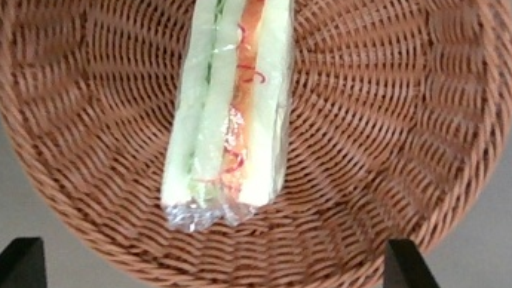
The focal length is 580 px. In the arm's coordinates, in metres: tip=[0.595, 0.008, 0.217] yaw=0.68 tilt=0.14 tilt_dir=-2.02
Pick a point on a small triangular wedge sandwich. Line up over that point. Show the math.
Small triangular wedge sandwich: pixel (230, 88)
Spot straight below the gripper: (262, 126)
Error right in the image: about -0.016 m
Error up in the image: about 0.015 m
Image right, in the arm's axes = (cos(yaw), sin(yaw)) = (cos(0.68), sin(0.68)) = (0.778, 0.629)
Image up, in the arm's axes = (-sin(yaw), cos(yaw)) = (-0.629, 0.778)
Move = error right * image right + error up * image up = -0.016 * (0.778, 0.629) + 0.015 * (-0.629, 0.778) = (-0.022, 0.002) m
Goal = tip + move = (0.595, 0.008) + (-0.022, 0.002) = (0.573, 0.010) m
Length of the move = sqrt((-0.022)^2 + 0.002^2) = 0.022 m
Already lined up (within 0.02 m)? 0.022 >= 0.02, so no
